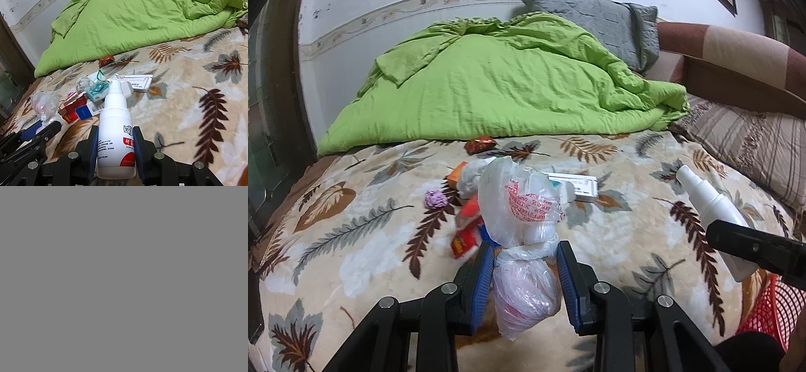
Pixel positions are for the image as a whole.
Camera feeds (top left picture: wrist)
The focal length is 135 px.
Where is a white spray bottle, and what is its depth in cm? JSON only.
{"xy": [116, 129], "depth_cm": 10.2}
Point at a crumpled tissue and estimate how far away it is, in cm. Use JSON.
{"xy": [83, 81], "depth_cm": 34.6}
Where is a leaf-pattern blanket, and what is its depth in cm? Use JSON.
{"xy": [215, 96], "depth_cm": 21.0}
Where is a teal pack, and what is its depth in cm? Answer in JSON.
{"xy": [98, 91], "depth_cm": 30.4}
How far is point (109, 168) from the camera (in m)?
0.09
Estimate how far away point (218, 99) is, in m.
0.20
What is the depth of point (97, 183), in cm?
18.7
